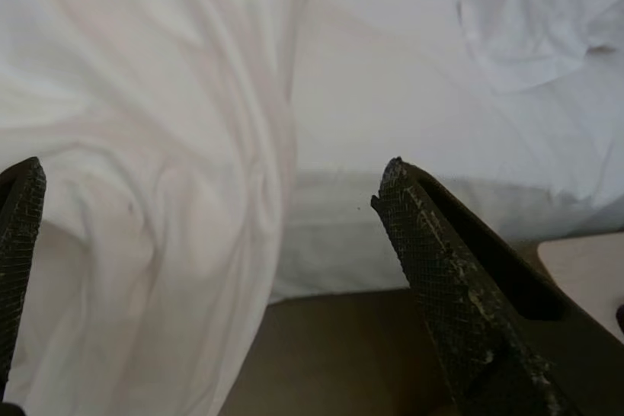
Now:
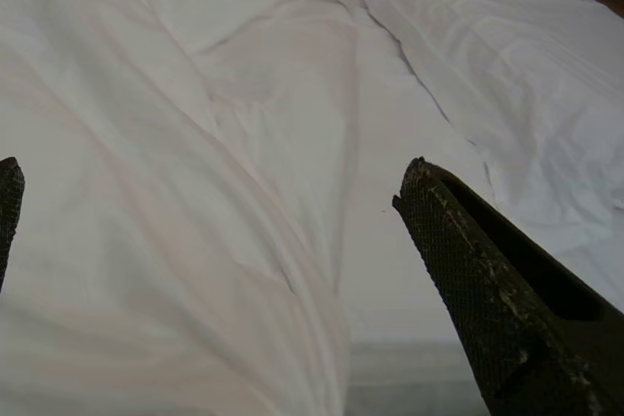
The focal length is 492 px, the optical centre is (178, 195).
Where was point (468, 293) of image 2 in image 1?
on the gripper
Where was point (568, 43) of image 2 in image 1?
out of view
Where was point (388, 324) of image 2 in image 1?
[344, 156]
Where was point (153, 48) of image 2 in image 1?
out of view
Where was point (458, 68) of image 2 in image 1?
out of view
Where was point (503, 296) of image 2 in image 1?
on the gripper
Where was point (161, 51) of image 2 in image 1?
out of view
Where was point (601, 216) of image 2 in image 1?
[575, 49]
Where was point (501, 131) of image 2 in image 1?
out of view
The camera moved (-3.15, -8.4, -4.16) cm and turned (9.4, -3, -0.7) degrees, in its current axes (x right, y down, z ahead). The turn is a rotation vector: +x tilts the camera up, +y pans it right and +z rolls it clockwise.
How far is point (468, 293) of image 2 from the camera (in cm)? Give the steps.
Match in image 1: it moves with the camera, so can't triangulate
Estimated depth: about 9.6 cm
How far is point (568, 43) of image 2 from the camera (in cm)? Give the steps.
Match in image 1: out of view, so can't triangulate
Estimated depth: about 64.9 cm
